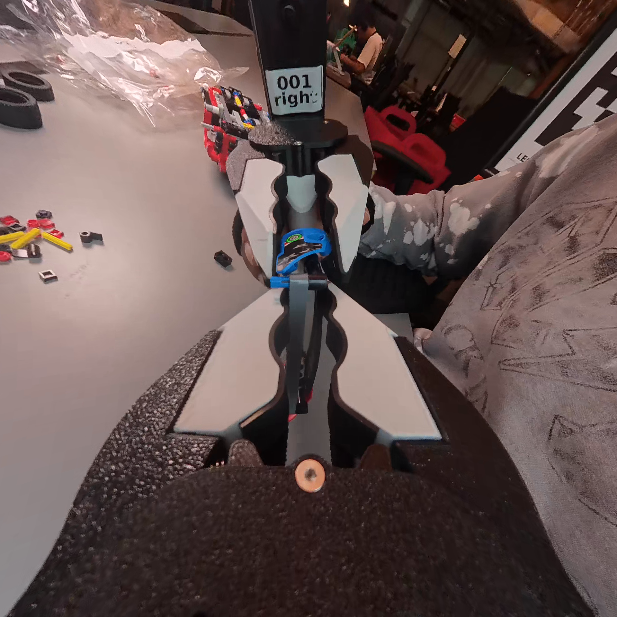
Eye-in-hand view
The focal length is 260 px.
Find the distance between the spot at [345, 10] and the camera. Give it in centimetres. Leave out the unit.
383.4
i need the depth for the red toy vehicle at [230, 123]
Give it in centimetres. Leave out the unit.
34.3
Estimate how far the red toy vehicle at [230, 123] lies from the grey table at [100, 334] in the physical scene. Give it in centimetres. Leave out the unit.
31.0
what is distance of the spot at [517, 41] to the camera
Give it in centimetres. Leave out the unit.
399.3
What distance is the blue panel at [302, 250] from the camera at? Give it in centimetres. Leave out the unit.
11.8
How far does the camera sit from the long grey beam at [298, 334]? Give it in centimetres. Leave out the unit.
11.7
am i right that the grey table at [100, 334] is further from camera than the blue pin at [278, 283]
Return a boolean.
True
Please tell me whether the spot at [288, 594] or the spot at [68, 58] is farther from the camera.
spot at [68, 58]
